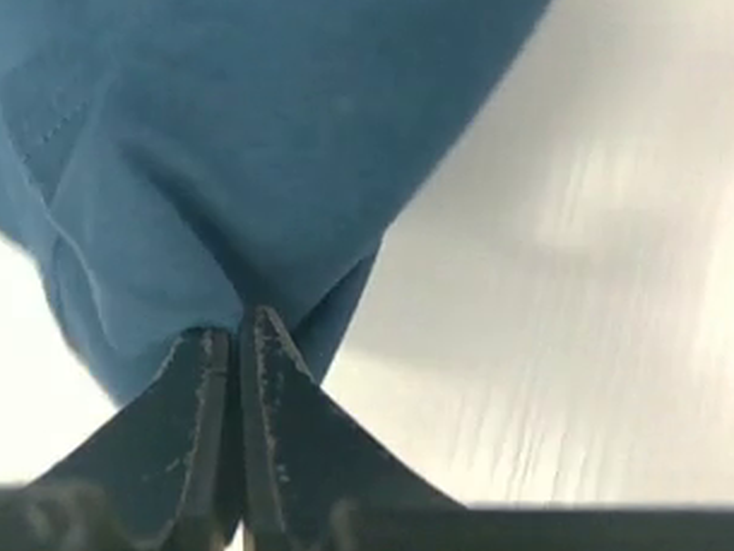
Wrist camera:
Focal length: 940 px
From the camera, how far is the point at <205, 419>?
0.098 m
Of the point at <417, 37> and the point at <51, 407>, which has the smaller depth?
the point at <417, 37>
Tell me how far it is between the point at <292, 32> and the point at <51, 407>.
0.168 m
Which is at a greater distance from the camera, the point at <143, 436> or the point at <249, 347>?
the point at <249, 347>
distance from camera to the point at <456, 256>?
0.274 m
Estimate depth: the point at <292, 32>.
0.231 m
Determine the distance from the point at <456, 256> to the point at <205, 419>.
0.182 m
